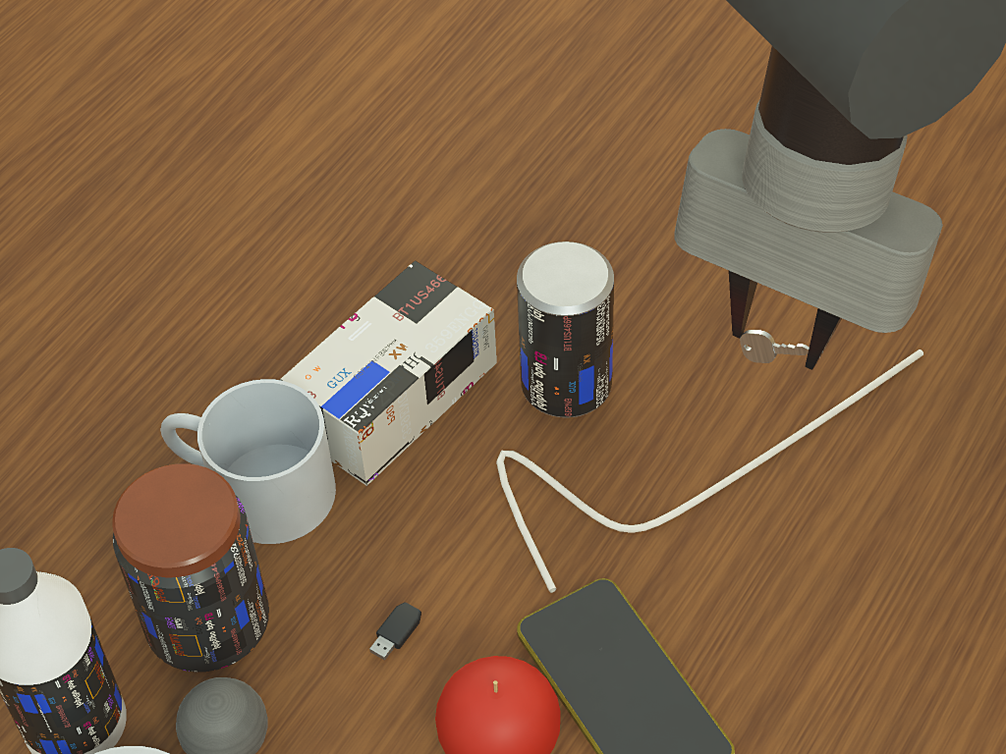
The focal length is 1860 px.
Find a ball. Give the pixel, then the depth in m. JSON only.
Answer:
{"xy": [221, 719], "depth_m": 1.134}

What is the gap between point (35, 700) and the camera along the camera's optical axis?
1.106 metres

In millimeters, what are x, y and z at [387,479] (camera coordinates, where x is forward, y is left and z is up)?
(1307, 81, -72)

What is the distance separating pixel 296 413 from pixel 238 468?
0.063 metres

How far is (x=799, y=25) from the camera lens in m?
0.802

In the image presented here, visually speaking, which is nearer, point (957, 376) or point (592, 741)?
point (592, 741)

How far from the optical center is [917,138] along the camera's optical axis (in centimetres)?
149.6

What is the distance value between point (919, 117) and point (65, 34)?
38.53 inches

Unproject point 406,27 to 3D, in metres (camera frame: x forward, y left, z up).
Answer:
(1.599, 0.083, 0.300)

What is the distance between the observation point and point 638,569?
125.4 cm

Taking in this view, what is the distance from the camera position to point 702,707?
3.869ft

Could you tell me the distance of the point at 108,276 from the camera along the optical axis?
4.703ft

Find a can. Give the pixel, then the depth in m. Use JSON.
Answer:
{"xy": [566, 328], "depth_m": 1.251}

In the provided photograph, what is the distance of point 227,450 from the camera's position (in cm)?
130.0

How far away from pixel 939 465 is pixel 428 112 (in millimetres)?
517

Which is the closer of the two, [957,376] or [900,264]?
[900,264]

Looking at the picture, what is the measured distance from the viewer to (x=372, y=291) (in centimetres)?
141.5

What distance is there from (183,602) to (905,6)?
0.597 m
